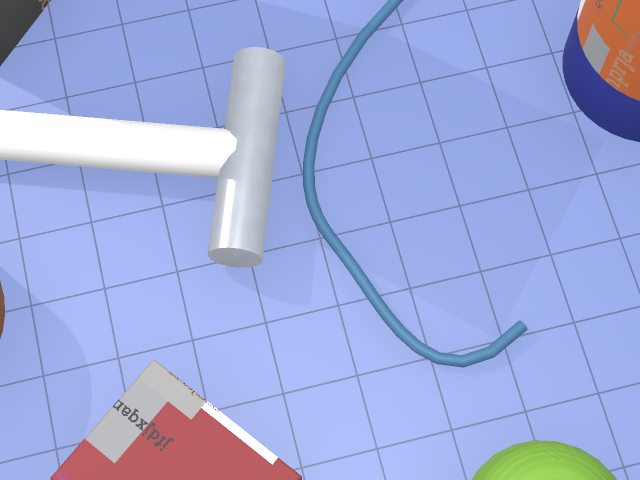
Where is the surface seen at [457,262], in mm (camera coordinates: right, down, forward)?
(68, 11, 609)

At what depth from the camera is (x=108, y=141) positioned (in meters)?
0.60

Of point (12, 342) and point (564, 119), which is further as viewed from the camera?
point (564, 119)

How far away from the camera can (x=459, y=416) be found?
581 millimetres

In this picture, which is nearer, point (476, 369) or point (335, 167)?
point (476, 369)

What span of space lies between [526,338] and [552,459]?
3.73 inches

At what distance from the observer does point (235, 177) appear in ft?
1.96

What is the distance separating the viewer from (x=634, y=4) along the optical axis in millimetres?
541

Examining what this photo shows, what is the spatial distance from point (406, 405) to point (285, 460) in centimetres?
6.3

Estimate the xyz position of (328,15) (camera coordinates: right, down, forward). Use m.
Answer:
(0.005, -0.121, 0.661)

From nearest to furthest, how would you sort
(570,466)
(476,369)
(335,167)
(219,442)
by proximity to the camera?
(570,466) → (219,442) → (476,369) → (335,167)

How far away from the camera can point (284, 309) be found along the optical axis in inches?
23.62

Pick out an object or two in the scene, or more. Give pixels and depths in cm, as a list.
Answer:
- hammer (180,151): 60.4 cm

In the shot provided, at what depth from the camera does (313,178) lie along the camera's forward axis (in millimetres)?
620

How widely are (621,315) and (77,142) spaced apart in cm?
28.1

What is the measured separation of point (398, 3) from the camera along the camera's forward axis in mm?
659

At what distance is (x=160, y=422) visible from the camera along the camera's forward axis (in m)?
0.55

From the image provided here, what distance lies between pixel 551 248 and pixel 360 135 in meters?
0.11
